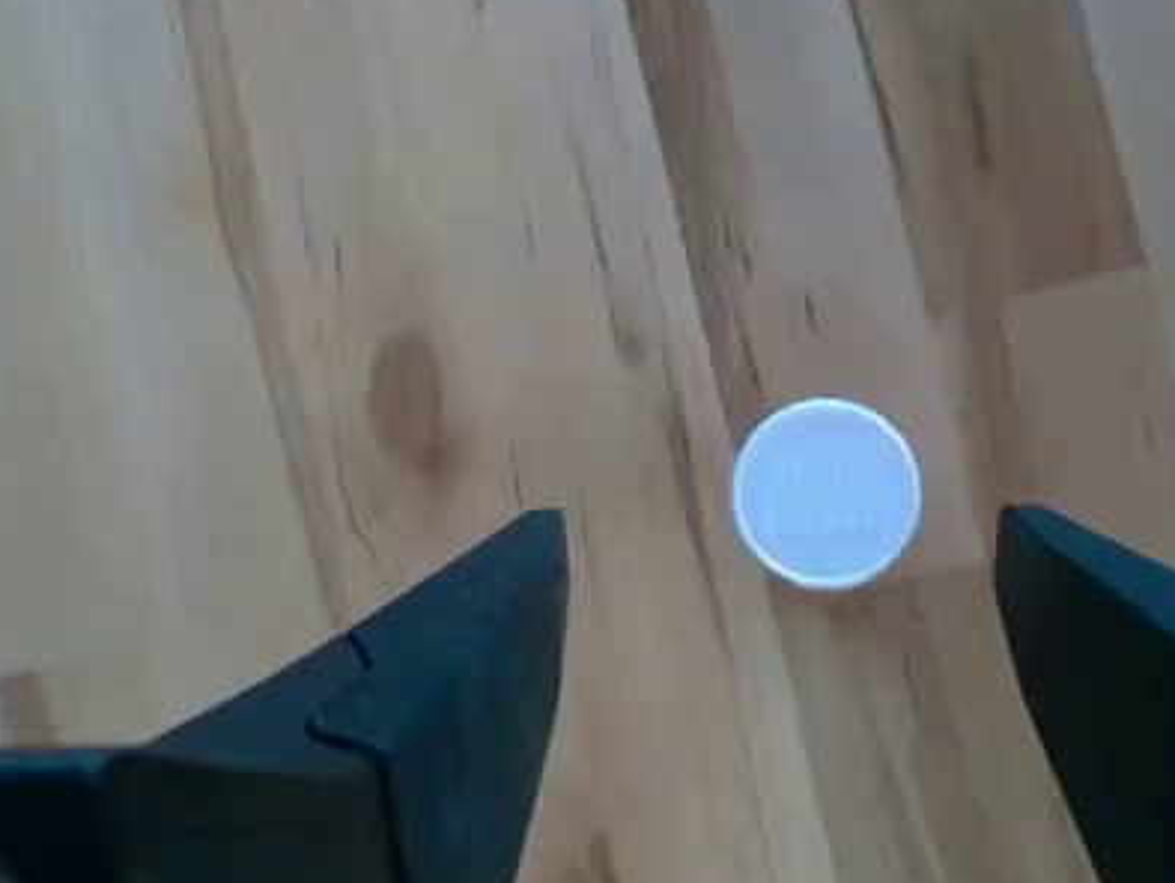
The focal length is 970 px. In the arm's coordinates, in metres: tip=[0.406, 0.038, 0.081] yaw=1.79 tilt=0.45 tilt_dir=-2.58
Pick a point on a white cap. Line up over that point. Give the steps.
White cap: at (827, 466)
Where the gripper would land: (806, 528)
Error right in the picture ≈ 0.003 m
Error up in the picture ≈ 0.009 m
Picture right, in the arm's axes = (cos(yaw), sin(yaw)) = (cos(1.79), sin(1.79)) = (-0.217, 0.976)
Picture up, in the arm's axes = (-sin(yaw), cos(yaw)) = (-0.976, -0.217)
Move = error right × picture right + error up × picture up = 0.003 × (-0.217, 0.976) + 0.009 × (-0.976, -0.217) = (-0.009, 0.001) m
Goal = tip + move = (0.406, 0.038) + (-0.009, 0.001) = (0.397, 0.039) m
Distance to move = √((-0.009)² + 0.001²) = 0.009 m
Lined up before moving (within 0.02 m)? 0.009 < 0.02, so yes
